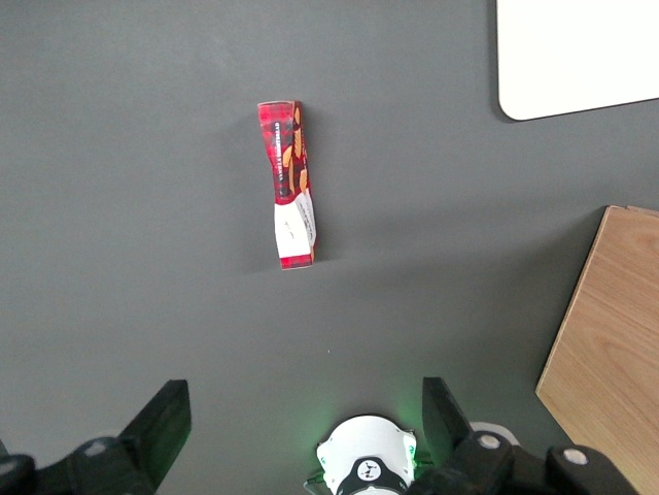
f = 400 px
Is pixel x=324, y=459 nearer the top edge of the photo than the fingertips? No
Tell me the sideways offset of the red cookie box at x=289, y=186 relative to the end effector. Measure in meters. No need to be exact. 0.04 meters left
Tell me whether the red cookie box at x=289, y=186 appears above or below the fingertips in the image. Above
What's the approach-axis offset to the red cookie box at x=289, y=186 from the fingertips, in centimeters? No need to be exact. Approximately 35 centimeters
